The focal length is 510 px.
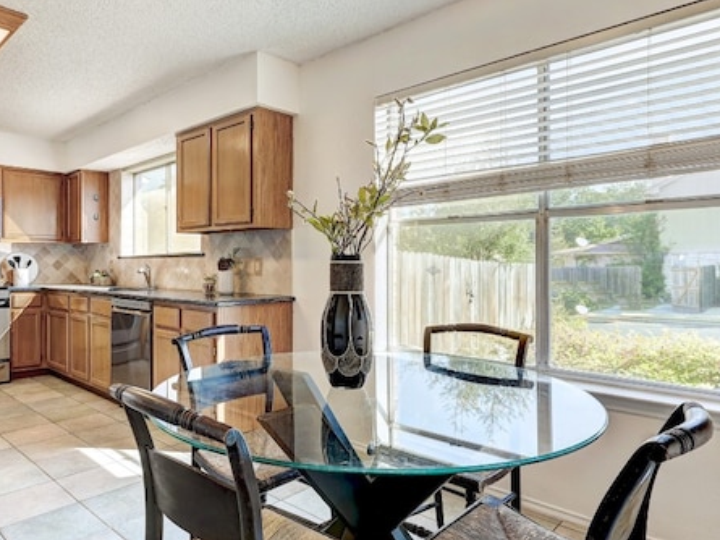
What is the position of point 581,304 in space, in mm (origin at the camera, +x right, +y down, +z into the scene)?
(1011, 160, 2503)

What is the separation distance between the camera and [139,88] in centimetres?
389

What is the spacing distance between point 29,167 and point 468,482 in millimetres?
5475

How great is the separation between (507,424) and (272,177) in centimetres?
249

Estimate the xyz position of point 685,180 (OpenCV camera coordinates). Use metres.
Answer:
(1.30, -0.36, 2.22)

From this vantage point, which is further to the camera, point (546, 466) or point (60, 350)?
point (60, 350)

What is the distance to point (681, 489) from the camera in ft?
7.14

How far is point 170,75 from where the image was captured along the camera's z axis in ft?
12.0

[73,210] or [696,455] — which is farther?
[73,210]

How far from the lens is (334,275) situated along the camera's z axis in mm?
1911

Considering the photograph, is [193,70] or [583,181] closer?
[583,181]

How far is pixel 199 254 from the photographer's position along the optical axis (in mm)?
4463

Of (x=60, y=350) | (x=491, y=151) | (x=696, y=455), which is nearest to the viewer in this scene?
(x=696, y=455)

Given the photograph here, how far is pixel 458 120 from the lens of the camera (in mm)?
2819

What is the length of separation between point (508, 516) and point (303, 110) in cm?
290

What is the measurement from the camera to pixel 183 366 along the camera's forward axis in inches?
83.6

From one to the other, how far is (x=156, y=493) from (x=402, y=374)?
3.83 feet

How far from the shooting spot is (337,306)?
6.30 feet

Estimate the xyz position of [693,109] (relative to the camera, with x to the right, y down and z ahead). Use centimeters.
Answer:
(129, -63, 216)

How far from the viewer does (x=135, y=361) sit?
12.6 feet

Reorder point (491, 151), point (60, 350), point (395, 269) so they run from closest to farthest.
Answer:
1. point (491, 151)
2. point (395, 269)
3. point (60, 350)

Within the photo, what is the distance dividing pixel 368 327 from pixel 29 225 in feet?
15.9

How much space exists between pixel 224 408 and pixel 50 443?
7.41 feet
